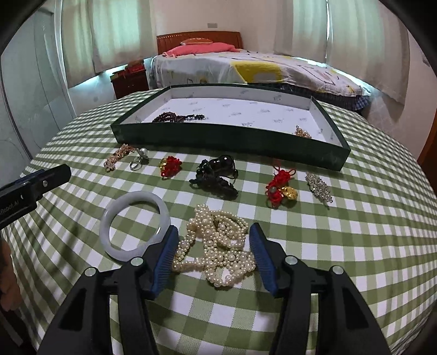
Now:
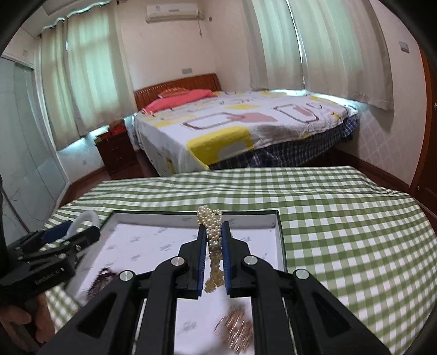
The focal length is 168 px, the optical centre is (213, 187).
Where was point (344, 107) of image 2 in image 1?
[358, 86]
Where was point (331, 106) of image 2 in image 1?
[347, 81]
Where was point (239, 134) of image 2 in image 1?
[272, 67]
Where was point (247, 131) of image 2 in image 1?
[278, 68]
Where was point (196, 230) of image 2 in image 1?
[251, 101]
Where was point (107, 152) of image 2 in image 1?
[121, 89]
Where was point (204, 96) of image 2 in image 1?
[226, 50]
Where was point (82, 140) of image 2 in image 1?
[97, 77]
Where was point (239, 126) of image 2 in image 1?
[272, 63]
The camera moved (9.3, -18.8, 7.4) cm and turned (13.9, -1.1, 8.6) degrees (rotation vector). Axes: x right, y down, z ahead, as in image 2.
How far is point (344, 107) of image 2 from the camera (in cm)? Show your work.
Match in image 1: (358, 86)
Lens distortion: too large to triangulate
Depth by eye ≈ 89.1 cm
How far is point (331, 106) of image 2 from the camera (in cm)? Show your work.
Match in image 1: (347, 81)
Lens distortion: too large to triangulate
Depth by eye ≈ 88.9 cm
